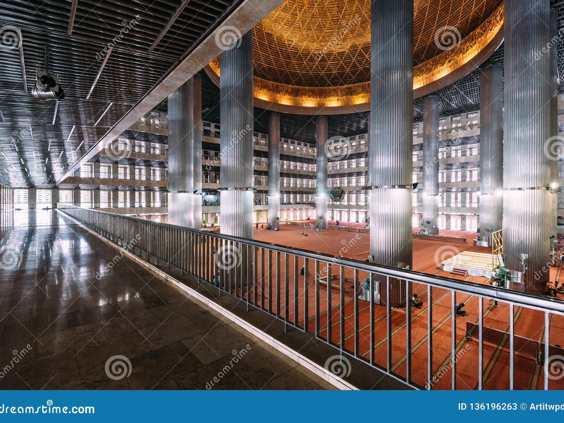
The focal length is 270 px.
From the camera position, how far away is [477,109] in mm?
29446

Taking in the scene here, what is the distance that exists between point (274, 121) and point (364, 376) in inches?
1239

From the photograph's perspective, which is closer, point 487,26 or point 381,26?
point 381,26

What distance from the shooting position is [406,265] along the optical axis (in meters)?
8.68

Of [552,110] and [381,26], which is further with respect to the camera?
[552,110]

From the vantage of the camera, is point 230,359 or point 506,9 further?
point 506,9

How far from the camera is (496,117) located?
62.2 ft

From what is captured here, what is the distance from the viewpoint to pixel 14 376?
7.54 feet

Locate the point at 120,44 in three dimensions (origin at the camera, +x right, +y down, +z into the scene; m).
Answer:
(-2.34, -2.42, 3.90)

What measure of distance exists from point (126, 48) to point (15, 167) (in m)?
21.5

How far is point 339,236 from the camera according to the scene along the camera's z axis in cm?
2637

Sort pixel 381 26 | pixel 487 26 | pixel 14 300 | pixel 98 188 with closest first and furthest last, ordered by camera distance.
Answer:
pixel 14 300
pixel 381 26
pixel 487 26
pixel 98 188

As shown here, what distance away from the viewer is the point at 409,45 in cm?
877

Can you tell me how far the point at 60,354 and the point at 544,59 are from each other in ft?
49.5

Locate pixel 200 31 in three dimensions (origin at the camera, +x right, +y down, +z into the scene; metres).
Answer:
(-1.04, -2.29, 3.42)

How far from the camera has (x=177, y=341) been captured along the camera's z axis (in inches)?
116

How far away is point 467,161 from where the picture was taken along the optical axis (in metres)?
31.6

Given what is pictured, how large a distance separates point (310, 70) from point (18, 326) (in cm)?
2998

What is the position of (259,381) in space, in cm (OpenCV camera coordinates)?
(-20, 146, 232)

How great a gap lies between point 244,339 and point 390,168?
7683 mm

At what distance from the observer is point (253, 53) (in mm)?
24681

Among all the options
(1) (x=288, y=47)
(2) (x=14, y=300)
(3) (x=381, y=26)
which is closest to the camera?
(2) (x=14, y=300)

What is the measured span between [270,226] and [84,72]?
26461 millimetres
